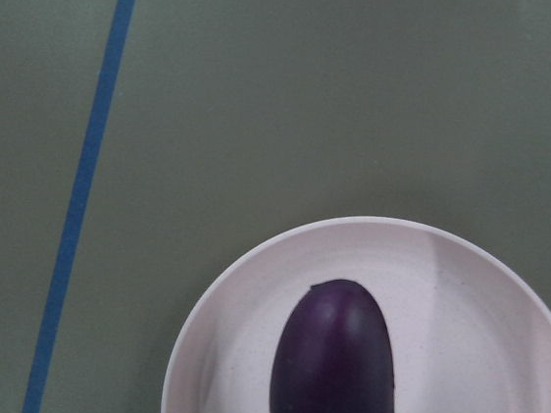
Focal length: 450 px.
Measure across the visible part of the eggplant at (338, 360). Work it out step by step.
Physical span ~ 4.0 cm
Edge pixels: (275, 360), (391, 360)
Apparent span = 391 - 275 = 116 px
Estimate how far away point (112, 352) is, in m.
0.256
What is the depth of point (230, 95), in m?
0.256
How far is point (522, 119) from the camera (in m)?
0.246
